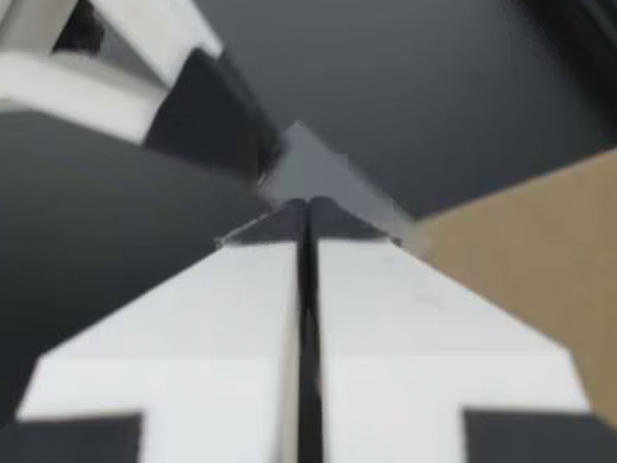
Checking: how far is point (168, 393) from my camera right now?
About 6.5 centimetres
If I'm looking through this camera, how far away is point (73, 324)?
About 35.8 centimetres
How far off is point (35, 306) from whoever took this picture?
About 36.0 centimetres
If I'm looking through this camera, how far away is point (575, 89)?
About 42.4 centimetres
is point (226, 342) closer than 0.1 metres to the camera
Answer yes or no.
Yes
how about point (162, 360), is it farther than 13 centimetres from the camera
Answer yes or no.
No
